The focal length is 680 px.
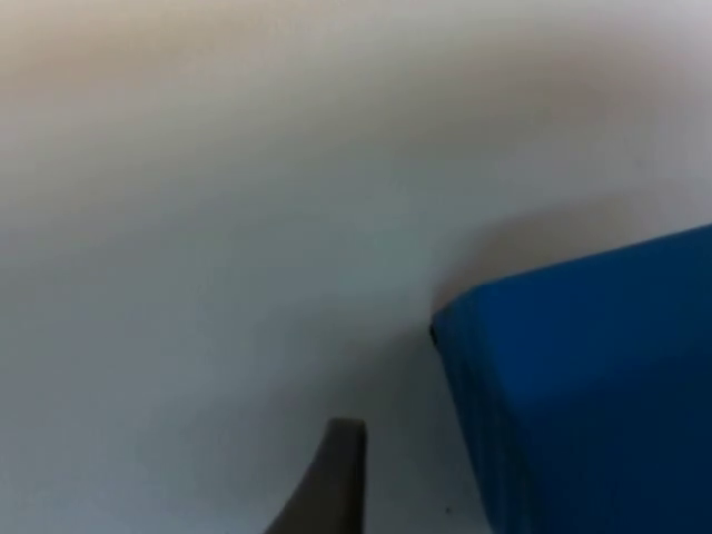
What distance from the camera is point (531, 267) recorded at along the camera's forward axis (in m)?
0.166

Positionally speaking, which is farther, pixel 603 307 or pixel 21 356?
pixel 21 356

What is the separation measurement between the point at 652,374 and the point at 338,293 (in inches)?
2.99

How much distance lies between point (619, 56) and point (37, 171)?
14.9 centimetres

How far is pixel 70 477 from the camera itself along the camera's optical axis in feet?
0.500

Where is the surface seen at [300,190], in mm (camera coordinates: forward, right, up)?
(167, -13, 24)

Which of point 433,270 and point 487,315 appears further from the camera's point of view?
point 433,270

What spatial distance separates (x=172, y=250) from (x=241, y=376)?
35 millimetres

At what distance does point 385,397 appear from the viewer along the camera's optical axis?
159 mm

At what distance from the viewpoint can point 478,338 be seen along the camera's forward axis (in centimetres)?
11.5

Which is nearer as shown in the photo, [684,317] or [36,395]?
[684,317]

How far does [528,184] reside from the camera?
17.0 centimetres

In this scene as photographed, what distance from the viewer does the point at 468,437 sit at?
0.491 ft

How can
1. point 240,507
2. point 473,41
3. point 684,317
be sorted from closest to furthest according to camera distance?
point 684,317
point 240,507
point 473,41

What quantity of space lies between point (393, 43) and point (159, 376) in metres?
0.102

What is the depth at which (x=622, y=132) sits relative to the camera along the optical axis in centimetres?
17.4

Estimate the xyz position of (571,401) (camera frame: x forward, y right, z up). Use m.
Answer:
(0.107, 0.034, -0.018)

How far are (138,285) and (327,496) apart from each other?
9.3 cm

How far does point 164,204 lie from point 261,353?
0.143 ft

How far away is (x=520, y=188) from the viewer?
0.557ft

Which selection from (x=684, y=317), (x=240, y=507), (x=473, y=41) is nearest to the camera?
(x=684, y=317)

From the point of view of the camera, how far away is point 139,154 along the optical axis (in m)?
0.167

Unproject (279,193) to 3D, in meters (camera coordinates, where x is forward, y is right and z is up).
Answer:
(0.167, -0.018, 0.023)
